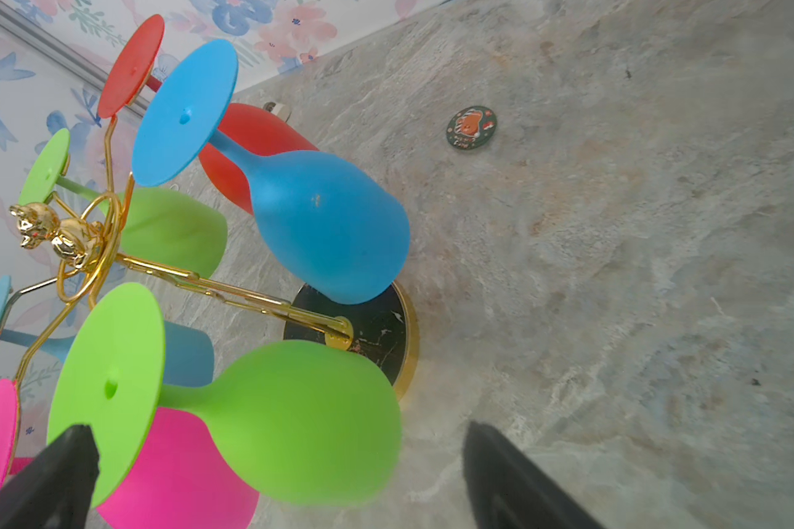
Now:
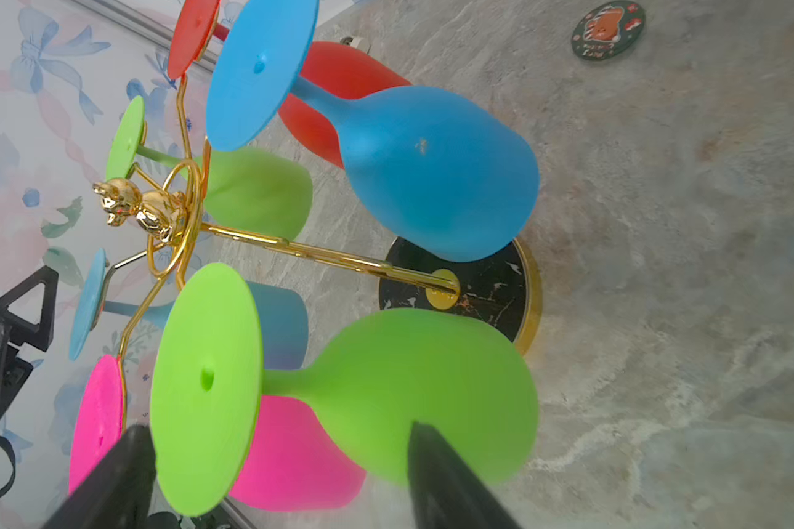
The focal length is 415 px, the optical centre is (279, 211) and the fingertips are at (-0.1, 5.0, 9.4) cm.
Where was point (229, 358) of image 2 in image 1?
[133, 369]
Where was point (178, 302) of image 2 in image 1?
[88, 321]
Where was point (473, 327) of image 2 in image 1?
[358, 362]
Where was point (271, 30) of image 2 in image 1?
[197, 89]
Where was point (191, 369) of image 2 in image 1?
[96, 380]
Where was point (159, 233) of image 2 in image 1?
[73, 260]
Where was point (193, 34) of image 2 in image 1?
[127, 81]
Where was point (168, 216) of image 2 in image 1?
[84, 243]
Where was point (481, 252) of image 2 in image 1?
[365, 295]
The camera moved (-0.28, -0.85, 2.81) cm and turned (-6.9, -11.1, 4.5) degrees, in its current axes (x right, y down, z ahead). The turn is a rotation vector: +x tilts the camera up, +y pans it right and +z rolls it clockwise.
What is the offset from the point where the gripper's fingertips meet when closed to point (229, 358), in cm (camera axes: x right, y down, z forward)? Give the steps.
In image 1: (133, 369)
Lens distortion: small
Without the rotation = (133, 369) rotated by (6.9, 11.1, -4.5) degrees = (232, 315)
Parallax in y = 315 - 358 = -43 px
Pixels from centre = 315 - 211 = 104 px
Depth = (focal length · move down - pixels from centre · move ahead) / parallax = (415 · (-0.85) - 104 · 2.81) / (-43) = (-352.75 - 292.24) / (-43) = -644.99 / (-43) = 15.0 cm
Right of the camera ≈ -1.8 cm
Down from the camera ≈ 5.0 cm
Offset = (right, down, depth) - fingertips = (-1.8, 5.0, 15.0) - (-0.1, 5.0, 9.4) = (-1.7, 0.0, 5.6) cm
Between the fingers? no
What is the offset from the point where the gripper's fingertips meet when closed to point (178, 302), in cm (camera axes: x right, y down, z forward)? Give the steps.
In image 1: (88, 321)
Lens distortion: small
Without the rotation = (88, 321) rotated by (6.9, 11.1, -4.5) degrees = (188, 274)
Parallax in y = 274 - 302 = -28 px
Pixels from centre = 274 - 211 = 63 px
Depth = (focal length · move down - pixels from centre · move ahead) / parallax = (415 · (-0.85) - 63 · 2.81) / (-28) = (-352.75 - 177.03) / (-28) = -529.78 / (-28) = 18.9 cm
Right of the camera ≈ -4.6 cm
Down from the camera ≈ 3.9 cm
Offset = (right, down, depth) - fingertips = (-4.6, 3.9, 18.9) - (-0.1, 5.0, 9.4) = (-4.5, -1.1, 9.5) cm
Between the fingers? no
